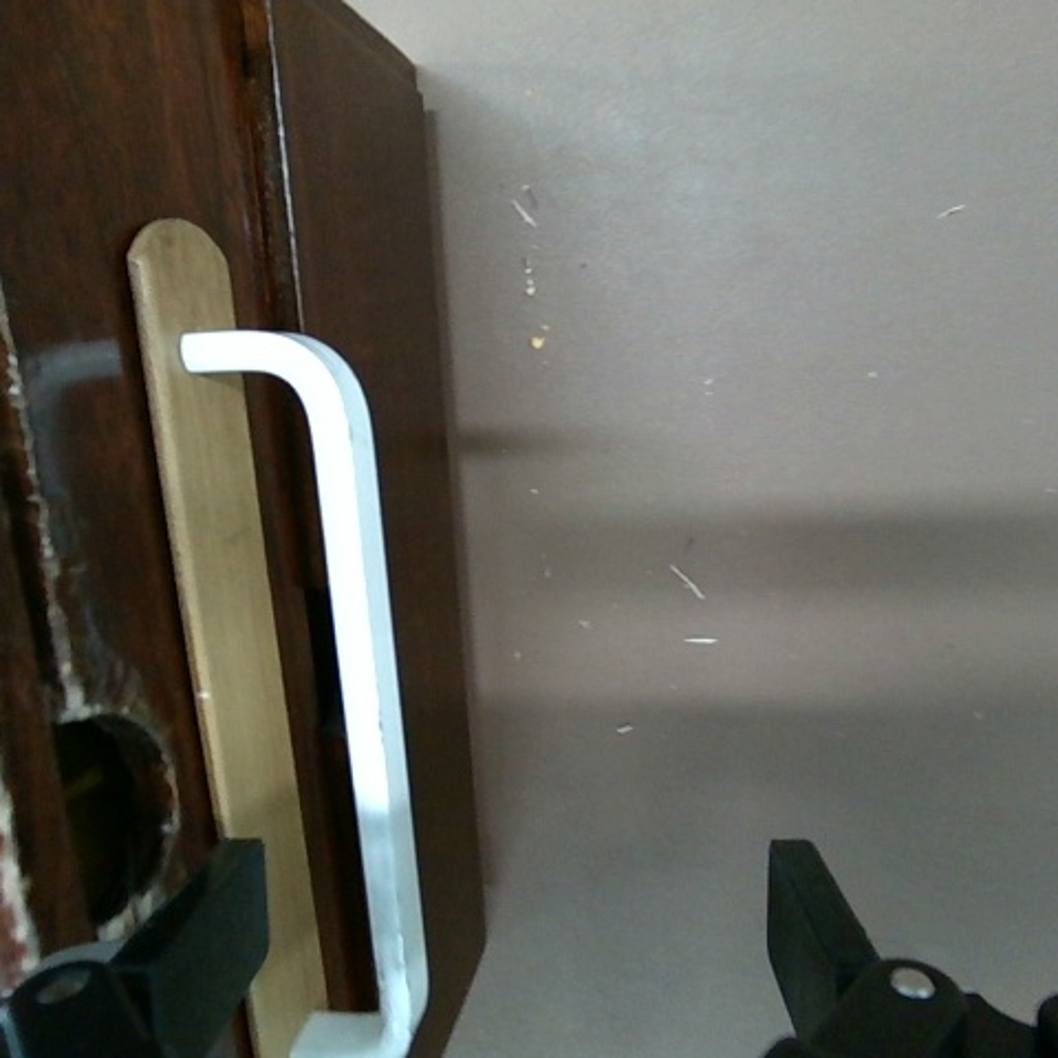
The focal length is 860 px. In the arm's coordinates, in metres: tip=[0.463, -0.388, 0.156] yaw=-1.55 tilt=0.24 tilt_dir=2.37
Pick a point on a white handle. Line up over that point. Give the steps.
White handle: pixel (316, 373)
Spot straight below the gripper: (618, 594)
Gap right in the image ≈ -0.035 m
Gap up in the image ≈ 0.092 m
Image right, in the arm's axes = (cos(yaw), sin(yaw)) = (cos(-1.55), sin(-1.55)) = (0.021, -1.000)
Image up, in the arm's axes = (-sin(yaw), cos(yaw)) = (1.000, 0.021)
Move = gap right · image right + gap up · image up = -0.035 · (0.021, -1.000) + 0.092 · (1.000, 0.021) = (0.091, 0.037) m
New position = tip + move = (0.463, -0.388) + (0.091, 0.037) = (0.554, -0.351) m
Length of the move = √(0.091² + 0.037²) = 0.098 m
Lined up to begin with (within 0.02 m)? 0.098 ≥ 0.02, so no
